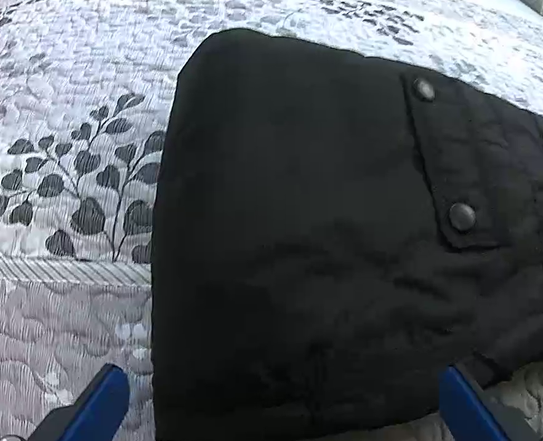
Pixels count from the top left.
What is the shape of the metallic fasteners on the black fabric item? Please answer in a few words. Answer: Round
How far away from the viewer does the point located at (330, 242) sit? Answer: Approximately 6.7 in
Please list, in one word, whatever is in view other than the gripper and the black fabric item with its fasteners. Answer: Bedspread
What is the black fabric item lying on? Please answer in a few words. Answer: A patterned, quilted cover
